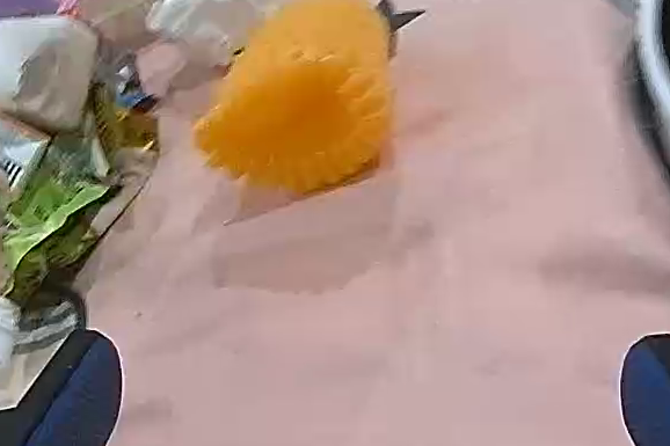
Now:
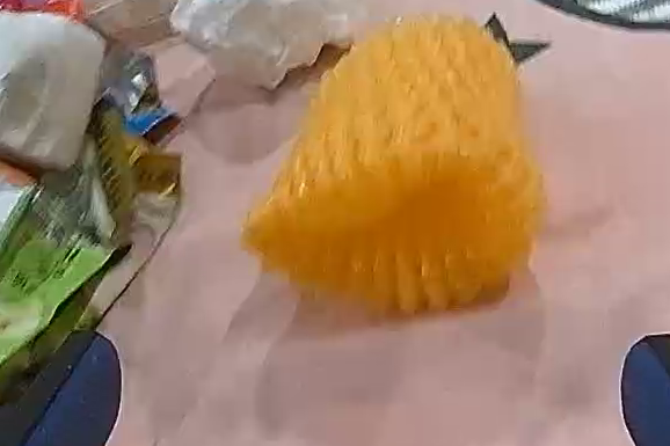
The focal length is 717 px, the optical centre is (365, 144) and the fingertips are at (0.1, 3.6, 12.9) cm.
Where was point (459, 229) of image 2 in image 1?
[333, 121]
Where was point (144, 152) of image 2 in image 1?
[129, 114]
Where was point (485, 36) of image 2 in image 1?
[370, 6]
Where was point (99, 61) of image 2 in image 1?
[93, 53]
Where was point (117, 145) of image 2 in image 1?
[109, 111]
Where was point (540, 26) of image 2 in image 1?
out of view
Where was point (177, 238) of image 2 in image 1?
[156, 179]
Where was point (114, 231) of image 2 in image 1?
[108, 172]
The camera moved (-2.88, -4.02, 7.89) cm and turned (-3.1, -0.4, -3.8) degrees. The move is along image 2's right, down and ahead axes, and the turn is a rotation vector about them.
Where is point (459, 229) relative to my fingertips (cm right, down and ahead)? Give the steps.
Match in image 1: (333, 121)
Lens distortion: small
Without the rotation = (333, 121) rotated by (3.1, 0.4, 3.8) degrees = (341, 80)
Parallax in y = 80 - 229 = -149 px
Pixels from centre = 80 - 144 = -64 px
Depth = (focal length * move down - pixels from centre * move ahead) / parallax = (717 * (-4.02) - (-64) * 7.89) / (-149) = (-2882.34 - (-504.96)) / (-149) = -2377.38 / (-149) = 16.0 cm
Right of the camera = (x - centre x) * depth / focal length = (459 - 365) * 16.0 / 717 = 2.1 cm
Down from the camera = (y - centre y) * depth / focal length = (229 - 144) * 16.0 / 717 = 1.9 cm
From the fingertips = (right, down, depth) - fingertips = (2.1, 1.9, 16.0) - (0.1, 3.6, 12.9) = (2.0, -1.7, 3.1) cm
If I closed now, would that point be between the fingertips? no
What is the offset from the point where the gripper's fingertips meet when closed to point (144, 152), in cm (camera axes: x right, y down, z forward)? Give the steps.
Match in image 1: (129, 114)
Lens distortion: small
Without the rotation = (129, 114) rotated by (3.1, 0.4, 3.8) degrees = (137, 60)
Parallax in y = 60 - 152 = -92 px
Pixels from centre = 60 - 144 = -84 px
Depth = (focal length * move down - pixels from centre * move ahead) / parallax = (717 * (-4.02) - (-84) * 7.89) / (-92) = (-2882.34 - (-662.76)) / (-92) = -2219.58 / (-92) = 24.1 cm
Right of the camera ≈ -7.7 cm
Down from the camera ≈ 0.3 cm
From the fingertips = (right, down, depth) - fingertips = (-7.7, 0.3, 24.1) - (0.1, 3.6, 12.9) = (-7.8, -3.3, 11.2) cm
If I closed now, would that point be between the fingertips? no
